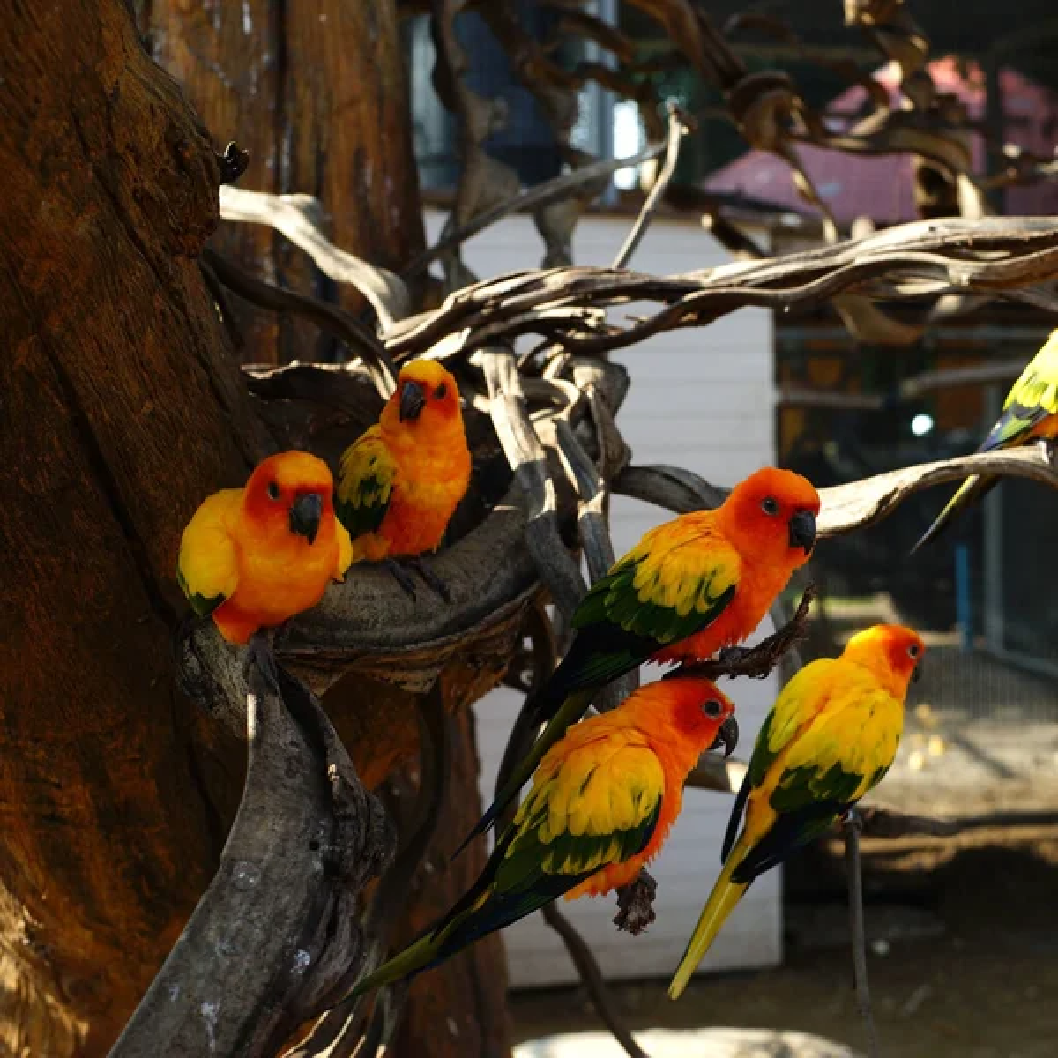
Question: Estimate the parrot with green wing located at (586, 817)'s real width, not how big it looks in the image. I need it in metres.
Answer: 0.09 m.

Question: Sanity check: how long is the parrot with green wing located at (586, 817) really, in metres?
Answer: 0.28 m.

